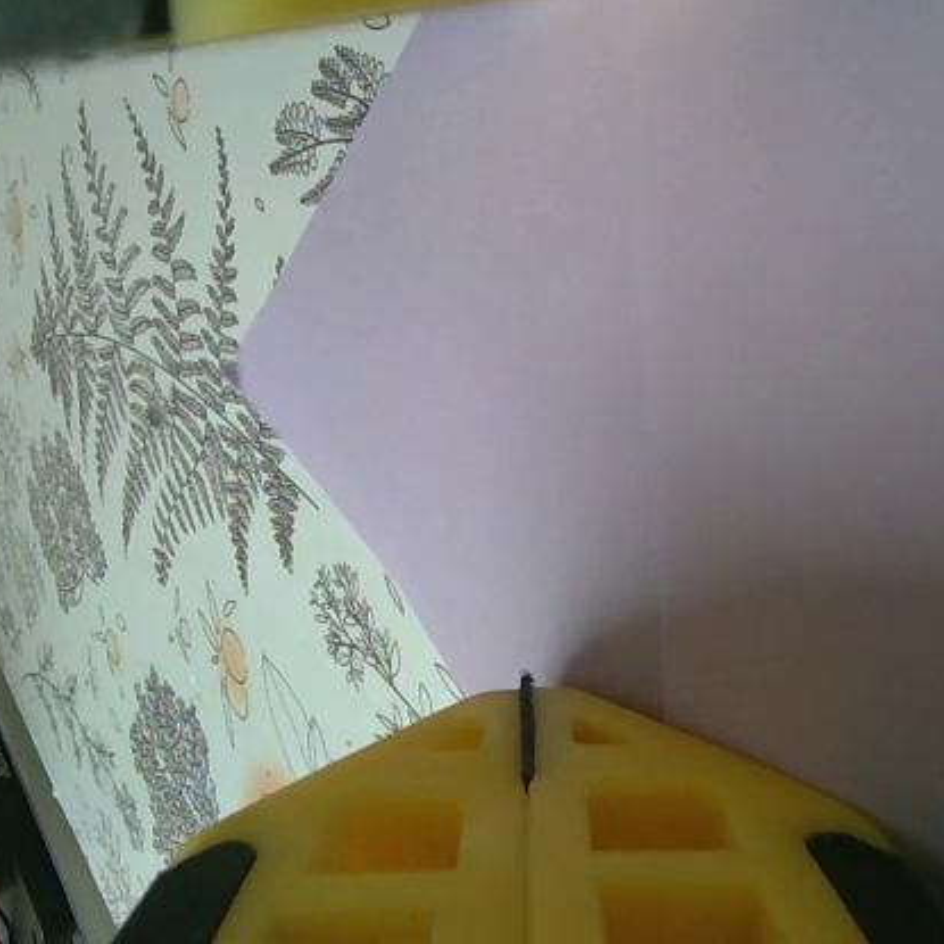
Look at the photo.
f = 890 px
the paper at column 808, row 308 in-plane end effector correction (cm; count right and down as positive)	2.2, -4.8
